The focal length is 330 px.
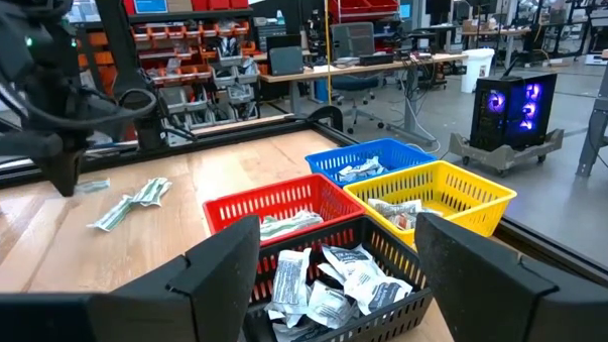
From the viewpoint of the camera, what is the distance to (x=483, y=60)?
4088 mm

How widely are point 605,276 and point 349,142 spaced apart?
1.433 feet

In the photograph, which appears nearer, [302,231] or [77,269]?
[302,231]

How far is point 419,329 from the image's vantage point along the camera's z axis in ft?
0.870

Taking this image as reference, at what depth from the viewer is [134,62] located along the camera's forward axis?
613 mm

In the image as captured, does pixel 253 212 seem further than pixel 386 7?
No

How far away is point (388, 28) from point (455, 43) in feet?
3.242

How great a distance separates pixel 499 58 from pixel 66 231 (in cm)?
572.4

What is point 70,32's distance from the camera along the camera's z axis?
1.269ft

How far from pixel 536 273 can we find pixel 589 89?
5.076 meters

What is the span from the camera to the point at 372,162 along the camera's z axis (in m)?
0.455

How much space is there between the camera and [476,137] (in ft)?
7.754

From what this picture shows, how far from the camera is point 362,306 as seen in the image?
0.834ft

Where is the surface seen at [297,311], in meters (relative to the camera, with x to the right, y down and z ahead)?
(-0.005, 0.110, 0.256)

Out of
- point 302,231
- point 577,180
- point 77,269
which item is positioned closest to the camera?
point 302,231

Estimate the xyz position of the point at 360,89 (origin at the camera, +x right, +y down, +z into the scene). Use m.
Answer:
(0.557, -0.804, 3.231)

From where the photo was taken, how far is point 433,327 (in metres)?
0.266

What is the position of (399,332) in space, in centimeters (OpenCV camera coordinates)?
(7.6, 12.8, 25.7)

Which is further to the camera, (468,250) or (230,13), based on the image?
(230,13)

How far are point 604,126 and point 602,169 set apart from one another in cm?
34.6

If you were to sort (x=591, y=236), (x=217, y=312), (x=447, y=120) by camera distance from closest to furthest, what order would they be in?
(x=217, y=312) → (x=591, y=236) → (x=447, y=120)

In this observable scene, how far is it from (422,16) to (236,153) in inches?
197.90

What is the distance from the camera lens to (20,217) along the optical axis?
496mm
